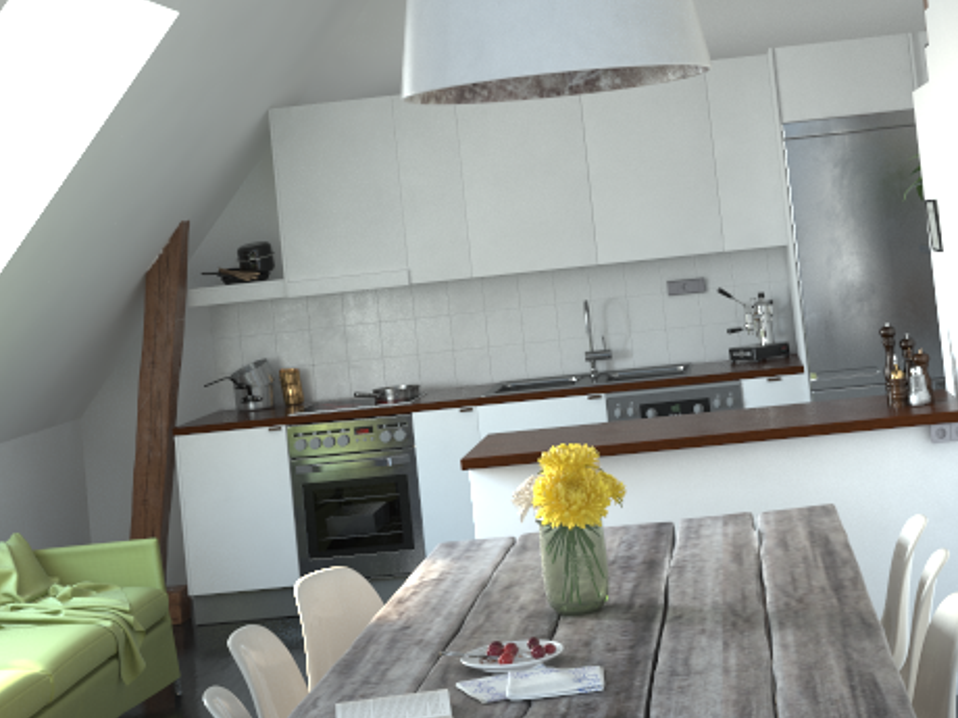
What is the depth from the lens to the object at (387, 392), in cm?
886.4
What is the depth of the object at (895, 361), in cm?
638.5
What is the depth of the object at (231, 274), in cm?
909.4
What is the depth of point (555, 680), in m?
3.44
